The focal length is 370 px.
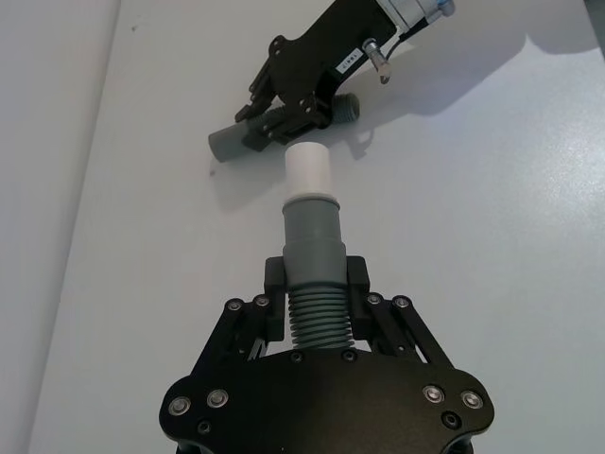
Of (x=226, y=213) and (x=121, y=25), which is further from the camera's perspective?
(x=121, y=25)

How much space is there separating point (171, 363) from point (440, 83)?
0.34 metres

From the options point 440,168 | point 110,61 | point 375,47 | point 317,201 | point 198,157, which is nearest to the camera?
point 317,201

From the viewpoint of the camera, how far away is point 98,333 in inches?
12.56

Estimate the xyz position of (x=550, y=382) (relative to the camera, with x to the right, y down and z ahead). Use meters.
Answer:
(0.162, 0.100, 0.239)

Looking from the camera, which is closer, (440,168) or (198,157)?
(440,168)

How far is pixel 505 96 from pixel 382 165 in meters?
0.12

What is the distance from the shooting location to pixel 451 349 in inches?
10.22

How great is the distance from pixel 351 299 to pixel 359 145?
0.22 m

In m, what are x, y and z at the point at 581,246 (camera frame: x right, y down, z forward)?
(0.203, 0.013, 0.267)

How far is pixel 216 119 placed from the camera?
406mm

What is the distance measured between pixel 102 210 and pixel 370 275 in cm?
28.0

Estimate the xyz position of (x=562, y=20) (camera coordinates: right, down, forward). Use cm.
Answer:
(23.7, -18.9, 33.4)

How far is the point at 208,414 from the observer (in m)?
0.10

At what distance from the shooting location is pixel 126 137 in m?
0.42

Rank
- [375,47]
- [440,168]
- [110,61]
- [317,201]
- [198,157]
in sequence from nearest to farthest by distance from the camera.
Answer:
1. [317,201]
2. [375,47]
3. [440,168]
4. [198,157]
5. [110,61]

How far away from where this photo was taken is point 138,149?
0.41 meters

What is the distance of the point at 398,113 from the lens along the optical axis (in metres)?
0.34

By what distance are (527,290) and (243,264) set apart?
0.725ft

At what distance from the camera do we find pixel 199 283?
32.1 centimetres

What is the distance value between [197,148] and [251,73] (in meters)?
0.11

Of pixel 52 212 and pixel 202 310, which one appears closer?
pixel 202 310

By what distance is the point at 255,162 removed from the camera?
14.52 inches
